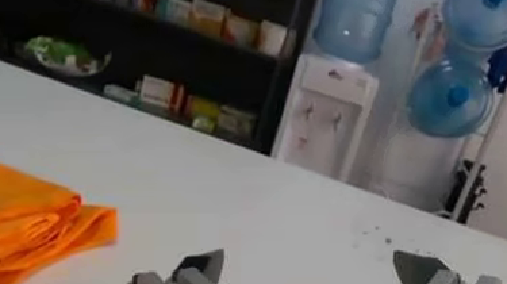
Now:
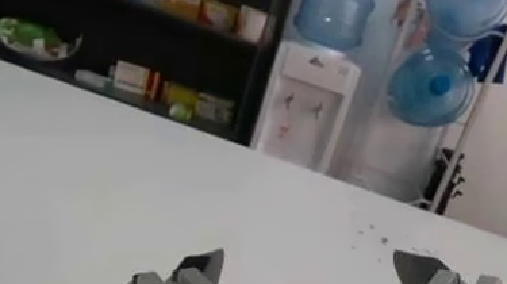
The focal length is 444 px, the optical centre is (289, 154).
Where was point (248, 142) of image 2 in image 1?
[268, 152]
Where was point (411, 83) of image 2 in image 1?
[429, 94]
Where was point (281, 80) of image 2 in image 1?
[301, 92]
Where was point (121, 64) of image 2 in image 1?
[147, 79]
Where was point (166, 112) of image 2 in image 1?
[189, 124]
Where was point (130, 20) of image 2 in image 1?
[156, 37]
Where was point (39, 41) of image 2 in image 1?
[71, 58]
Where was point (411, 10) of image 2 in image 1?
[429, 22]
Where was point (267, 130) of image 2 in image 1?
[287, 141]
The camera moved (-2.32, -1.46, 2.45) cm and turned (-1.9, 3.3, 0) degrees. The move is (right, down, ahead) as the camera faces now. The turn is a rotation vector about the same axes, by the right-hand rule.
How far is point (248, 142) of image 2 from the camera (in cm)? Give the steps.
In image 1: (268, 152)
Lens distortion: small
Corrected for the turn = (268, 152) rotated by (1.9, -3.3, 0) degrees = (242, 137)
Parallax in x = 242 - 248 = -6 px, too small to triangulate
Estimated depth ≈ 185.6 cm
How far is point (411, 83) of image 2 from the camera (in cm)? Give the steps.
In image 1: (429, 94)
Lens distortion: small
Corrected for the turn = (429, 94) rotated by (1.9, -3.3, 0) degrees = (402, 80)
Parallax in x = 402 - 411 = -9 px, too small to triangulate
Estimated depth ≈ 150.7 cm
